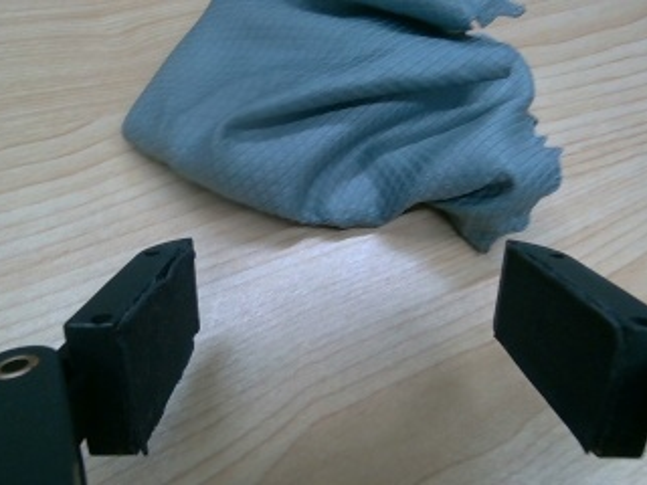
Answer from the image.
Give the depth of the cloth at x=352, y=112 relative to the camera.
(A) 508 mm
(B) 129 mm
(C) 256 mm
(B) 129 mm
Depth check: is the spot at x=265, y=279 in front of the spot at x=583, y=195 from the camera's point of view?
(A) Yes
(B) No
(A) Yes
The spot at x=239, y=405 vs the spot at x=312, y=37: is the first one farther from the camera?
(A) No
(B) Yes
(A) No
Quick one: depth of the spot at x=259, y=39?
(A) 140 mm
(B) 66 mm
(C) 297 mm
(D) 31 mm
(A) 140 mm
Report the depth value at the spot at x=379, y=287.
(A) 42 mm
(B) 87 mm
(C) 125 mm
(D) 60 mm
(C) 125 mm
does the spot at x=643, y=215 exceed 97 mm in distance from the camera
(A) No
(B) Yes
(B) Yes
